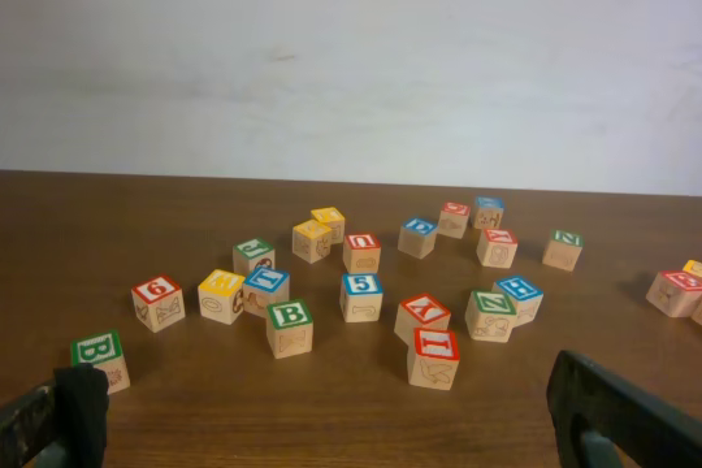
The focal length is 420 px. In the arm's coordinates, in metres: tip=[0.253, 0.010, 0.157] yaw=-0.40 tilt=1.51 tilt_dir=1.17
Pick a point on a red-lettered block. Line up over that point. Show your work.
Red-lettered block: pixel (676, 290)
Where the gripper would land: below the image
Error right in the image: about 0.339 m
Error up in the image: about 0.243 m
Image right, in the arm's axes = (cos(yaw), sin(yaw)) = (cos(-0.40), sin(-0.40)) = (0.921, -0.389)
Image up, in the arm's axes = (-sin(yaw), cos(yaw)) = (0.389, 0.921)
Move = error right * image right + error up * image up = 0.339 * (0.921, -0.389) + 0.243 * (0.389, 0.921) = (0.407, 0.092) m
Target = tip + move = (0.253, 0.010) + (0.407, 0.092) = (0.660, 0.102) m
Length of the move = sqrt(0.407^2 + 0.092^2) = 0.417 m
Lined up before the move (within 0.02 m)? 0.417 >= 0.02, so no
